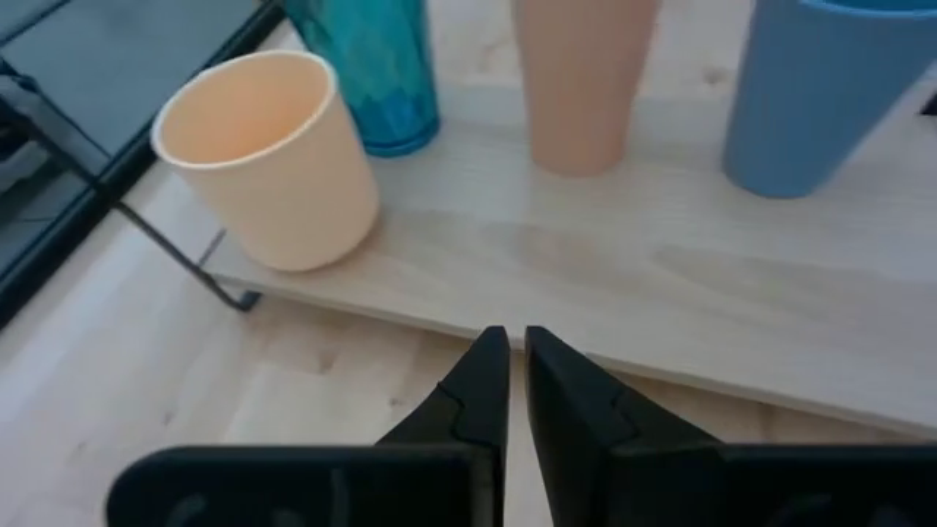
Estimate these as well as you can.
In photo terms, if a rope tied to the shelf board at pixel (x=726, y=292) is pulled rightwards, does the shelf board at pixel (x=726, y=292) move away from the centre or toward the centre? away from the centre
Is the blue cup at pixel (x=841, y=53) farther from the left or right edge of the photo? left
Turned upside down by a half turn, would the image show the shelf board at pixel (x=726, y=292) in its left half? yes
